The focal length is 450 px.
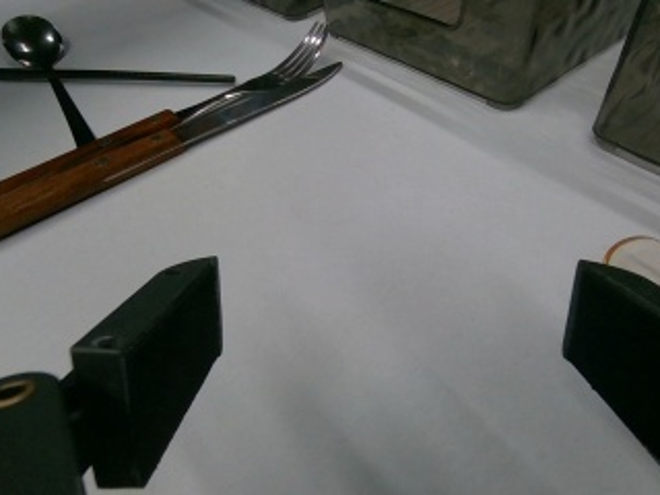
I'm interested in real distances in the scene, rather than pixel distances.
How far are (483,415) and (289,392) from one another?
5.8cm

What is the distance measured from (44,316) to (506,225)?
180 mm

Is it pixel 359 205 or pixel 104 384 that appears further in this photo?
pixel 359 205

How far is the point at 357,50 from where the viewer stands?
0.279m

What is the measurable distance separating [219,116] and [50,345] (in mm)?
136

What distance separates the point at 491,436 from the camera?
0.122 m

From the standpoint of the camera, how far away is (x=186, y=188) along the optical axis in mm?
211

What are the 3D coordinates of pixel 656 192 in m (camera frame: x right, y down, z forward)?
(0.130, -0.022, 0.171)

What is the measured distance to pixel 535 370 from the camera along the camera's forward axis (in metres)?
0.132

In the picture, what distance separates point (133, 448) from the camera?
0.208ft

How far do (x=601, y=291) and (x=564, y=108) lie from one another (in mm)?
164

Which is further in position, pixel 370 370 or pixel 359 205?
pixel 359 205

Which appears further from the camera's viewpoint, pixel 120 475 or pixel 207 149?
pixel 207 149

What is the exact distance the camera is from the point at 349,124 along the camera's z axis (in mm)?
228

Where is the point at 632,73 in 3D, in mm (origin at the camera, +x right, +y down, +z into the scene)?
(117, -67, 167)

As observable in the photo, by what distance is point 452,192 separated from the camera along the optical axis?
0.186 meters

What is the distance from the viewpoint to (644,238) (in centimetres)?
15.7
